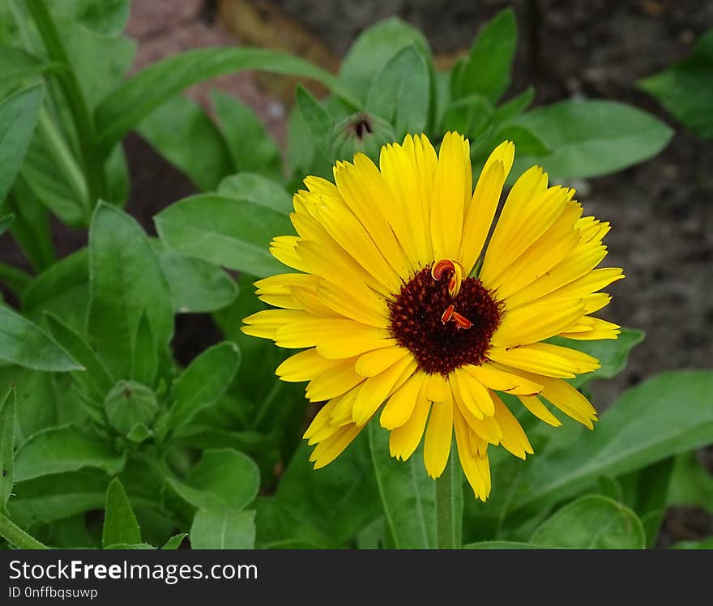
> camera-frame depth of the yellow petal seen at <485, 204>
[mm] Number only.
253
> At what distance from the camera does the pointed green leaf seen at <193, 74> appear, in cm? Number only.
33.4
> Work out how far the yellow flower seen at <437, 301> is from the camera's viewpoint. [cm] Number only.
25.8
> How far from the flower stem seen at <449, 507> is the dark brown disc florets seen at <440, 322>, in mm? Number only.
32
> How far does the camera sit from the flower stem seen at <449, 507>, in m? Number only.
0.258
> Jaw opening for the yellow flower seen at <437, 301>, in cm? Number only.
5.9
